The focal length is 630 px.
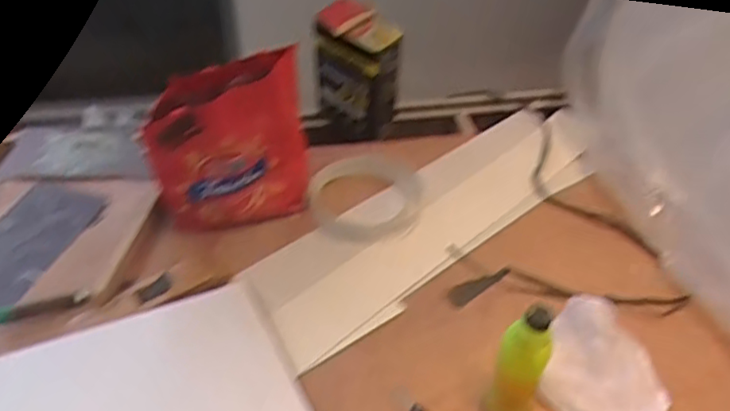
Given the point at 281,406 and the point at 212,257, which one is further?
the point at 212,257

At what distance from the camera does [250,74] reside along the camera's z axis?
3.103 ft

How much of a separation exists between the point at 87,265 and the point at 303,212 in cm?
35.7

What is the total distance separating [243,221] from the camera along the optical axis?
3.558ft

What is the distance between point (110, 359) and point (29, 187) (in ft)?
1.601

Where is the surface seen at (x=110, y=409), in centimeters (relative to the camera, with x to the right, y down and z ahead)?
(-31.4, 25.2, 77.3)

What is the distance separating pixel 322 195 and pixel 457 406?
0.442 meters

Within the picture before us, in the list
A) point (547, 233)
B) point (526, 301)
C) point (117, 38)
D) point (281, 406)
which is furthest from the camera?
point (117, 38)

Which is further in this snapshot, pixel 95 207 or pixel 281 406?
pixel 95 207

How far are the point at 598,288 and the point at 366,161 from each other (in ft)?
1.626

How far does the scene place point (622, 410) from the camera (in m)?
0.825

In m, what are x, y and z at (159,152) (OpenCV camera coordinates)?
(-0.314, -0.081, 0.958)

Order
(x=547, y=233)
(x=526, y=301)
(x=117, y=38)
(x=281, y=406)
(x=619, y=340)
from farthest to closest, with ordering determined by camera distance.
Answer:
(x=117, y=38) → (x=547, y=233) → (x=526, y=301) → (x=619, y=340) → (x=281, y=406)

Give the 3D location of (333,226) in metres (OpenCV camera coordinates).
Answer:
(-0.055, 0.038, 1.101)

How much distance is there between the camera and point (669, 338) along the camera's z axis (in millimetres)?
927

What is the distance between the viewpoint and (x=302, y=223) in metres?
1.110

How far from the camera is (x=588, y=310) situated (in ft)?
2.942

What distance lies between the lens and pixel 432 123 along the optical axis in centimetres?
158.5

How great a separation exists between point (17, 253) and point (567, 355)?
2.864 feet

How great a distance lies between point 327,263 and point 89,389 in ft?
1.456

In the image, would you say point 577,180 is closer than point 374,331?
No

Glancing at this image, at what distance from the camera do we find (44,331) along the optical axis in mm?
890

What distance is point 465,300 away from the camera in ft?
3.270
